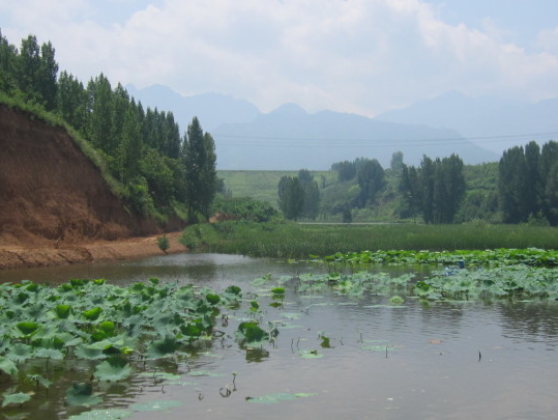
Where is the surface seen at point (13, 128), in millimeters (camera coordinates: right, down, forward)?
(-12799, -3910, 31950)

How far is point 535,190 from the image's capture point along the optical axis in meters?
79.2

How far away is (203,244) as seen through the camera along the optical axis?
149ft

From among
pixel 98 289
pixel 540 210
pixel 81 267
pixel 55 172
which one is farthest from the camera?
pixel 540 210

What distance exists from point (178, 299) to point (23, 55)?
36.7 m

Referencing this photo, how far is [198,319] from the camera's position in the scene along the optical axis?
1094 centimetres

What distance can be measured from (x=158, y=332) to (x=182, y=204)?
47.0 meters

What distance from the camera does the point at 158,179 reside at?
50687 millimetres

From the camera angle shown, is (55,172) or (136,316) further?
(55,172)

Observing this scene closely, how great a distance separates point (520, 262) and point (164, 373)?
21183 millimetres

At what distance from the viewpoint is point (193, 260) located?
3365cm

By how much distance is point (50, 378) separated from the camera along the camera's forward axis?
8365 millimetres

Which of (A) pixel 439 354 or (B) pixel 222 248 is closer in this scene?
(A) pixel 439 354

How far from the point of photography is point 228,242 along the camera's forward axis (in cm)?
4301

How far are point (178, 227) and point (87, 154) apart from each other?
1560 centimetres

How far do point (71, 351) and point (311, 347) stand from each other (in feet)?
12.2

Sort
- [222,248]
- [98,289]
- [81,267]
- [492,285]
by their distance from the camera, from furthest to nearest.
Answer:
1. [222,248]
2. [81,267]
3. [492,285]
4. [98,289]

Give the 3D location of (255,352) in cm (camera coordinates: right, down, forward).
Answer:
(-37, 224, 1020)

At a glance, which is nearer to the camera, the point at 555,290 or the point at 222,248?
the point at 555,290

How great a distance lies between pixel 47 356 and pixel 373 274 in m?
16.2

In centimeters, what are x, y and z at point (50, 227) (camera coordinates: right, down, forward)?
(-1108, 89, 3181)

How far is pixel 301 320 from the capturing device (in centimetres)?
1327

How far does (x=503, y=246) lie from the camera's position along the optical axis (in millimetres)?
37001
